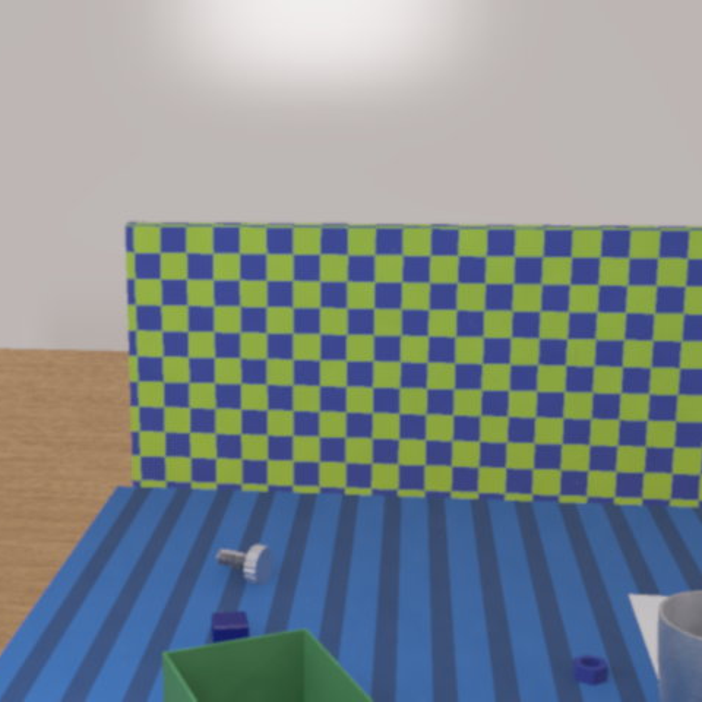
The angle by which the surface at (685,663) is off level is 86°.
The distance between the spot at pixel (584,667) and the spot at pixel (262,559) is 24.8 cm.
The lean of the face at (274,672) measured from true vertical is 0°.
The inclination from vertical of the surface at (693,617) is 3°.
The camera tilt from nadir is 77°.
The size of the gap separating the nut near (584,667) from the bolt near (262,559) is 23.7 cm.
